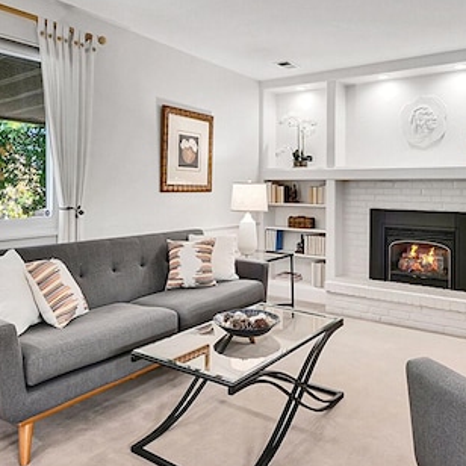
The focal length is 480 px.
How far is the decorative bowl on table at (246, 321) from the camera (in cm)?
254.9
